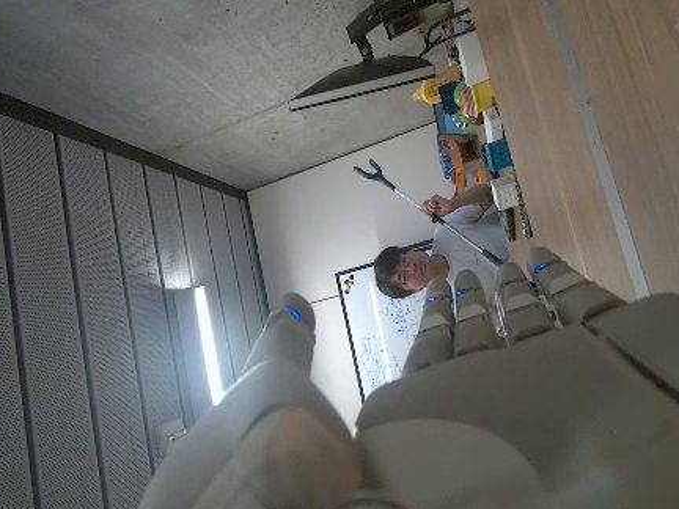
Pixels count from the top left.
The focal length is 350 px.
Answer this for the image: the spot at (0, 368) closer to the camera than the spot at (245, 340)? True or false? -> true
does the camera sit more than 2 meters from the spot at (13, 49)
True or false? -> false
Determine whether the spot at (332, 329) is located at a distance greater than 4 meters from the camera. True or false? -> false
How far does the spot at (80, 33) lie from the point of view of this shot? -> 1.25 meters
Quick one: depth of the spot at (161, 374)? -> 1.67 meters
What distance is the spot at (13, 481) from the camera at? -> 1.15 meters
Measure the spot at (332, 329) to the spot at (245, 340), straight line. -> 0.54 meters
